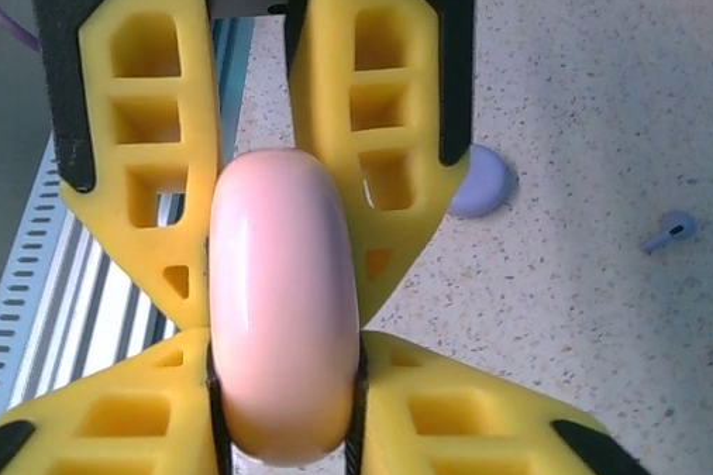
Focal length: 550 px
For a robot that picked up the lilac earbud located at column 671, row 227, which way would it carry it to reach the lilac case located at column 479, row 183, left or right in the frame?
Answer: left
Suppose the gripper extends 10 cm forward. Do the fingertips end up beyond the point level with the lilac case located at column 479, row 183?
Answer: No
